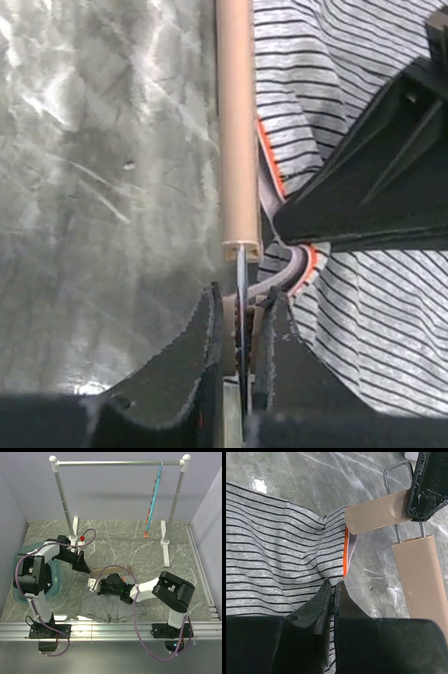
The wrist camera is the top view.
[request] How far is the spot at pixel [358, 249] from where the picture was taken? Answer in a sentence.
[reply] The depth of the spot at pixel [358, 249] is 212 millimetres.
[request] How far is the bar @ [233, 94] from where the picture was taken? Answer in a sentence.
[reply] The depth of the bar @ [233, 94] is 156 millimetres.
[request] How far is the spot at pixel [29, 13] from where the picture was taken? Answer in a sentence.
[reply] The depth of the spot at pixel [29, 13] is 218 millimetres.
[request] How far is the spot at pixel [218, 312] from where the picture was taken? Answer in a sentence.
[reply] The depth of the spot at pixel [218, 312] is 124 millimetres.
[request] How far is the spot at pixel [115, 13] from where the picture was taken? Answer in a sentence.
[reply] The depth of the spot at pixel [115, 13] is 235 millimetres.
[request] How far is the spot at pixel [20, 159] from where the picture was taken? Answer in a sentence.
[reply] The depth of the spot at pixel [20, 159] is 209 millimetres.
